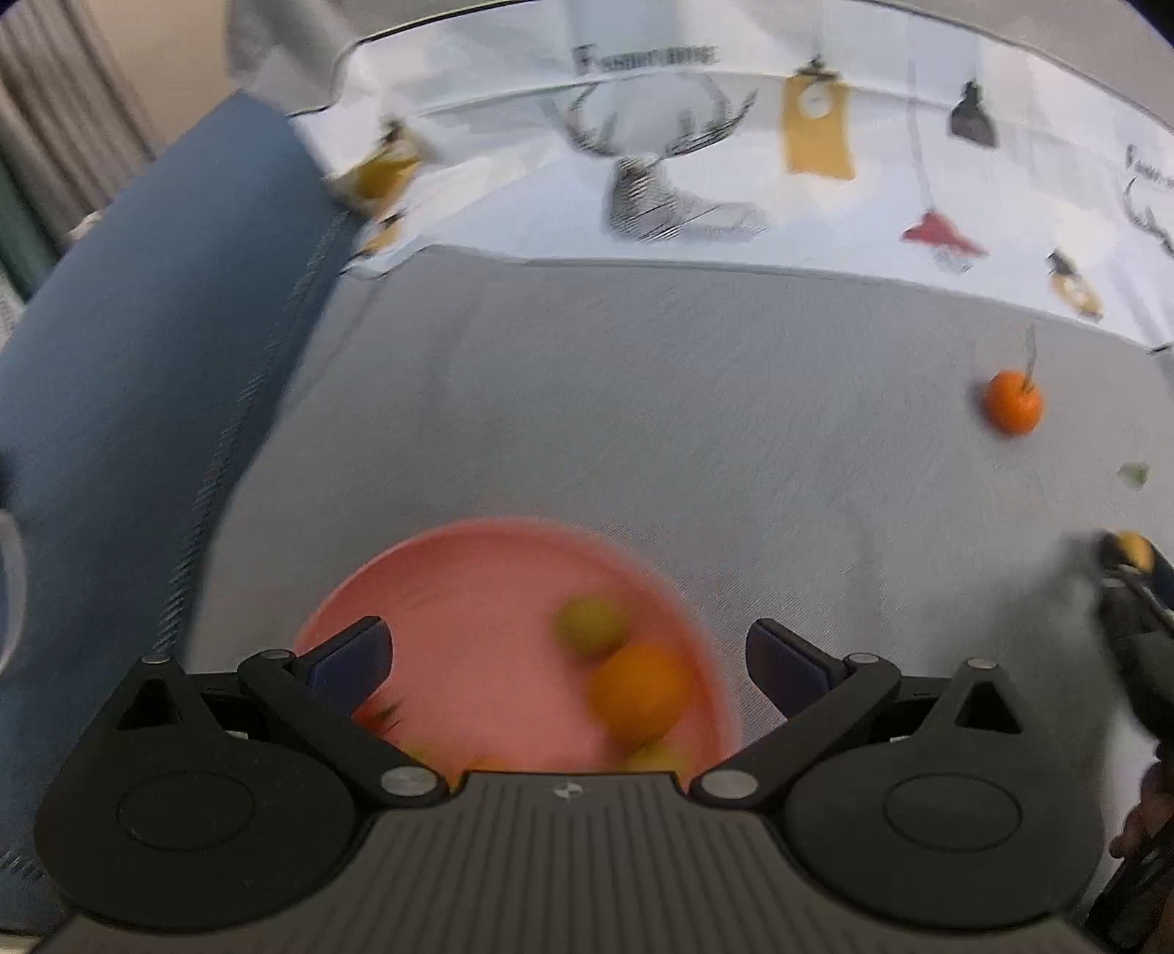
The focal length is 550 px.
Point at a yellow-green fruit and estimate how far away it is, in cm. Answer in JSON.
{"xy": [591, 623], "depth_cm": 21.9}
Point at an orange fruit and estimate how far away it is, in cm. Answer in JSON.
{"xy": [639, 694], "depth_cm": 19.2}
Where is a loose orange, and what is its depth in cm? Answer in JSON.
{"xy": [1012, 403], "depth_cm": 23.3}
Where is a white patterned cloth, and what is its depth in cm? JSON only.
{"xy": [732, 168], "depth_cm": 37.5}
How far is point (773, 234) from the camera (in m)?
0.346
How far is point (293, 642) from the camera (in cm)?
23.6
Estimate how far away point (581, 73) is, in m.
0.368
